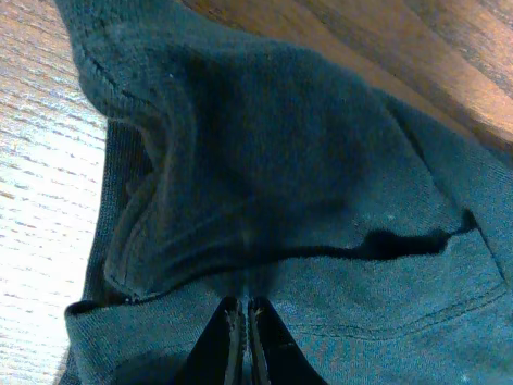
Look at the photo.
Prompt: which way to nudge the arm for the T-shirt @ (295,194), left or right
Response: right

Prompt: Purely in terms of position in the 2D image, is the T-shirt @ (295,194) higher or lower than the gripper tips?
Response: higher

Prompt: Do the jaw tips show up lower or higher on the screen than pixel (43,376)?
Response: higher

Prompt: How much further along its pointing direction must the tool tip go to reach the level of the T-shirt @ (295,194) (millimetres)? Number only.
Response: 17

